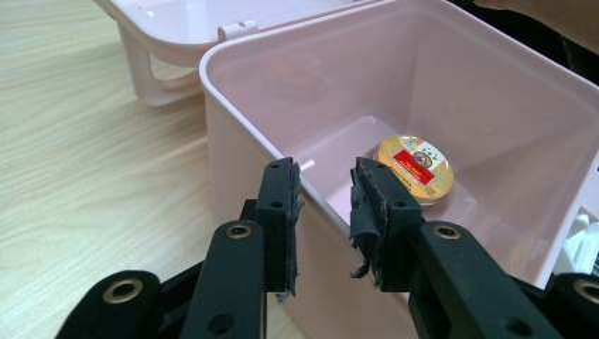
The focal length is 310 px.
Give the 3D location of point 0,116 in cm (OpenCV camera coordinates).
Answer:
(-23.9, -4.3, 24.4)

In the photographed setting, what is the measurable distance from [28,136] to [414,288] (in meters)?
0.297

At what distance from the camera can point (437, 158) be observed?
0.929 ft

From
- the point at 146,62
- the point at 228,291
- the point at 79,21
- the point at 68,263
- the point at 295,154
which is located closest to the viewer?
the point at 228,291

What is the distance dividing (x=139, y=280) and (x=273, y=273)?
33 millimetres

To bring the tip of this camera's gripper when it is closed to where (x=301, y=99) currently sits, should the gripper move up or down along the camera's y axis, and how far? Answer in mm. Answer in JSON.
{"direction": "up", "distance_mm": 57}

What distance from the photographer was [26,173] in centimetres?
22.1

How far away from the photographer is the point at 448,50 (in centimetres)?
26.0

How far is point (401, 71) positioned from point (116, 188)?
26.7 cm

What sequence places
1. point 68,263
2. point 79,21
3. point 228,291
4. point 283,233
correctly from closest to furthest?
point 228,291, point 283,233, point 68,263, point 79,21

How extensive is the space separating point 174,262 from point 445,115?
0.859 ft

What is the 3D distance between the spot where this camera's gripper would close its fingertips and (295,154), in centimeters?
16.8

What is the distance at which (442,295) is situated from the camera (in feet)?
0.192

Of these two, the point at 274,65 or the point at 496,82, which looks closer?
the point at 274,65

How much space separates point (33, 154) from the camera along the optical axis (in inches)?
9.09

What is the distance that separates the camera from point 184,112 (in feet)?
0.944

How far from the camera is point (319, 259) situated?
5.02 inches

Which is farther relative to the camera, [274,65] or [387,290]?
[274,65]

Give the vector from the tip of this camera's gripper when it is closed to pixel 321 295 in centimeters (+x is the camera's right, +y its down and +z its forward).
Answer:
(0.1, 6.0, 3.9)

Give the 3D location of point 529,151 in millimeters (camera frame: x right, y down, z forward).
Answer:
(186, -14, 246)

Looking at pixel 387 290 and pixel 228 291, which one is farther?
pixel 387 290

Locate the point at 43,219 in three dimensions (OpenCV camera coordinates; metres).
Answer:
(-0.173, 0.034, 0.205)

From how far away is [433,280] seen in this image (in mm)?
63

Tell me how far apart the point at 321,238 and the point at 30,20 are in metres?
0.400

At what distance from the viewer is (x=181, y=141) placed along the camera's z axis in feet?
0.874

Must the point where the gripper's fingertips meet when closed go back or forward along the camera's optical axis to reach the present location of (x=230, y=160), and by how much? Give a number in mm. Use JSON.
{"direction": "forward", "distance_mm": 59}
